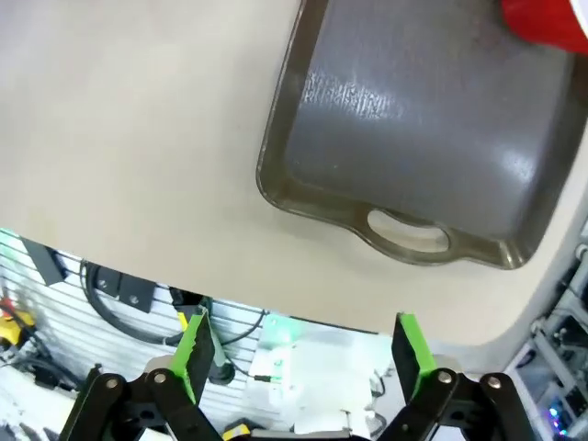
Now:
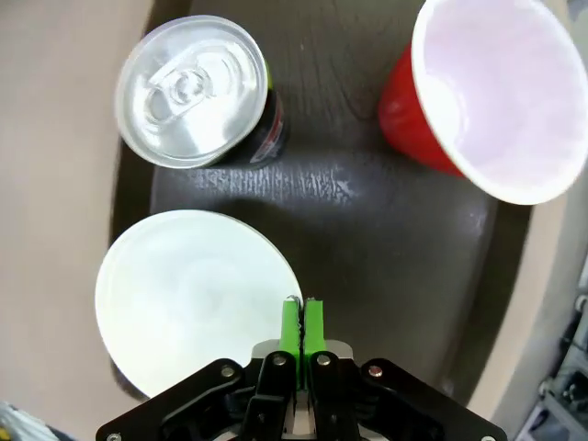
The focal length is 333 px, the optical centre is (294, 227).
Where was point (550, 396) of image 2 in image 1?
[541, 335]
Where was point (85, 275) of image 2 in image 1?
[232, 83]
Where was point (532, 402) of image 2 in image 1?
[523, 339]
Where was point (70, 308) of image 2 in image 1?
[201, 119]
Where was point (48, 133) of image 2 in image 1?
out of view
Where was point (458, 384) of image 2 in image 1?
[532, 227]
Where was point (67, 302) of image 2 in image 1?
[199, 113]
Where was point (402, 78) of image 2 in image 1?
out of view
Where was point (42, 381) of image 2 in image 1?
[132, 215]
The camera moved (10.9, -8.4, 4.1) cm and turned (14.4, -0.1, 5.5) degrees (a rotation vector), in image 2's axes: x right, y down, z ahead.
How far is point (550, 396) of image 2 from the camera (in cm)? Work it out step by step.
Match in image 1: (541, 335)
Lens distortion: too large to triangulate
Depth: about 123.5 cm
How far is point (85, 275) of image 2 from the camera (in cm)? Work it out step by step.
Match in image 1: (232, 83)
Lens distortion: too large to triangulate
Depth: about 22.9 cm
